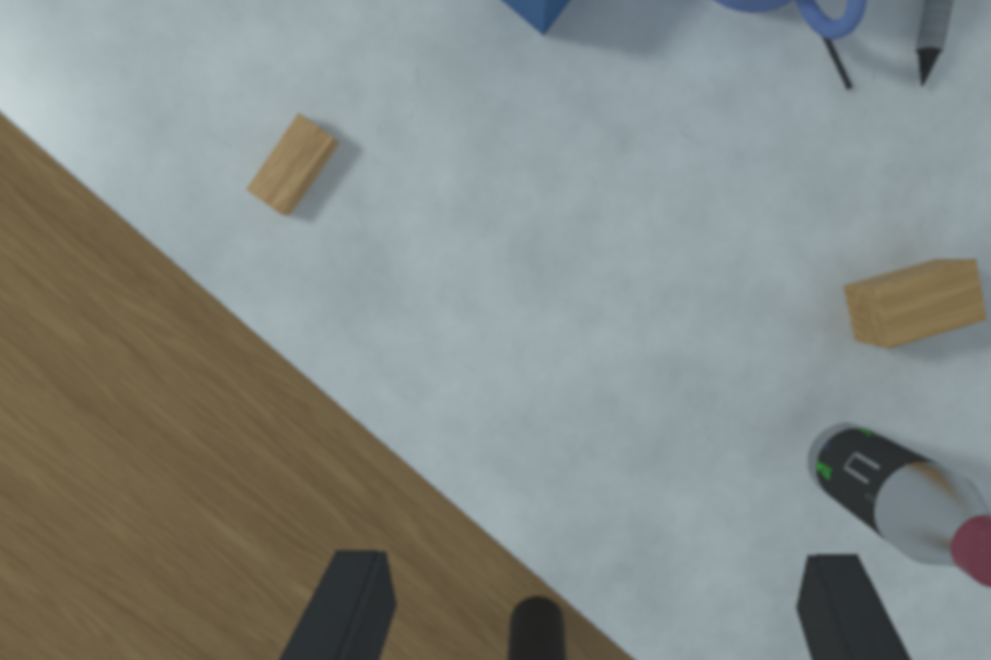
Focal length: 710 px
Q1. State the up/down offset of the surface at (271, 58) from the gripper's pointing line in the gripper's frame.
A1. Up: 36 mm.

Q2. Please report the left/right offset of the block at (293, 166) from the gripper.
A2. Left: 175 mm.

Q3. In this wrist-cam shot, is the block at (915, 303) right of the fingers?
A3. Yes.

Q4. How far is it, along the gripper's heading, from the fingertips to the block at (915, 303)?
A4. About 300 mm.

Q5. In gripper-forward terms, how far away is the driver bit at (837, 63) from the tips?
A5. About 389 mm.

